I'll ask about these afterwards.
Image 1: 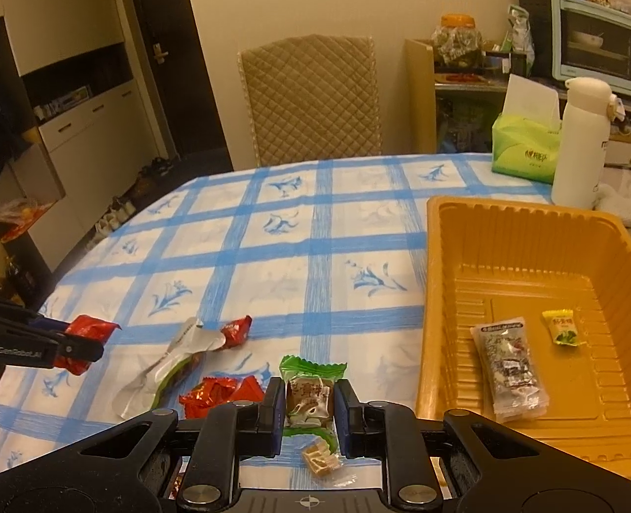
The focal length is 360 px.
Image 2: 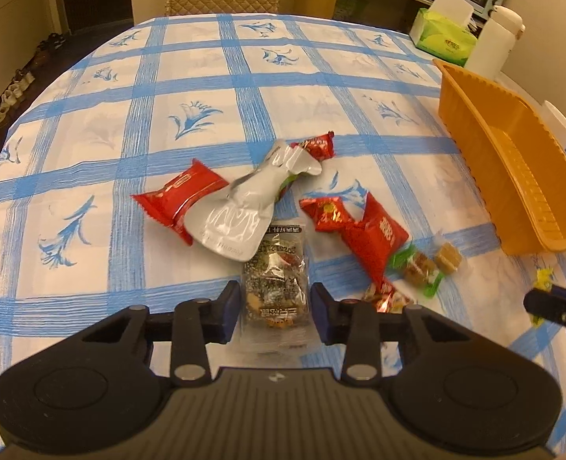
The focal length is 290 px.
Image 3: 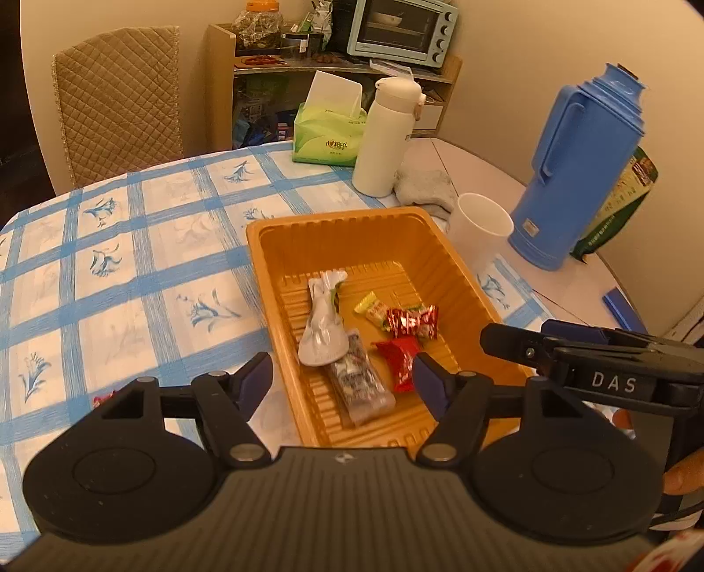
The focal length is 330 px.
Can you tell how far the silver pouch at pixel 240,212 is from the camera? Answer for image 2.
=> Roughly 0.173 meters
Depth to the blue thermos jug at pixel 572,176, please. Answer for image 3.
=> Roughly 0.375 meters
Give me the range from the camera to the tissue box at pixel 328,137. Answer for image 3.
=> Roughly 0.499 meters
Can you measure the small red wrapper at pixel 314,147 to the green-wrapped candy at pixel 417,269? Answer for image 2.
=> Roughly 0.122 meters
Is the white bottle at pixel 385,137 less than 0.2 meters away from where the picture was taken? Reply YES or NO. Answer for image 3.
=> NO
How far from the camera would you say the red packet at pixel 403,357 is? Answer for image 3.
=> Roughly 0.292 meters
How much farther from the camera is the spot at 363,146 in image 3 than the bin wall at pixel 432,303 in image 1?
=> 0.217 meters
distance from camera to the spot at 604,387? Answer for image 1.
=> Roughly 0.217 meters
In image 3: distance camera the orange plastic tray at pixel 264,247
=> Roughly 0.326 meters
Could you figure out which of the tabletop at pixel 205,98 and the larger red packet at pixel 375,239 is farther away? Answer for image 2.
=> The tabletop
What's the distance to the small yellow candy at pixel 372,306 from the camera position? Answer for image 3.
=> Roughly 0.348 meters
